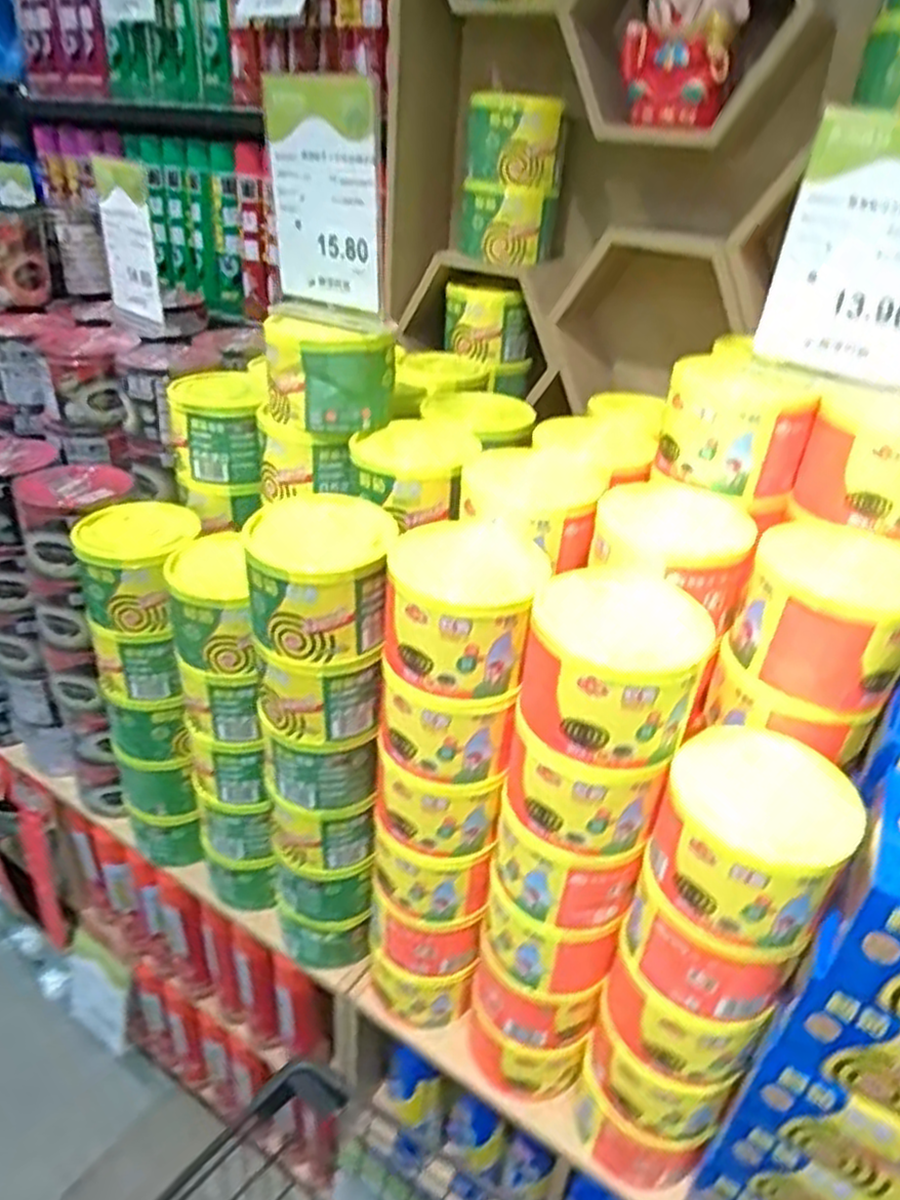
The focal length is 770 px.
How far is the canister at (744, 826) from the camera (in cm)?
62.1
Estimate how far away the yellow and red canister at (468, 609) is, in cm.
69.2
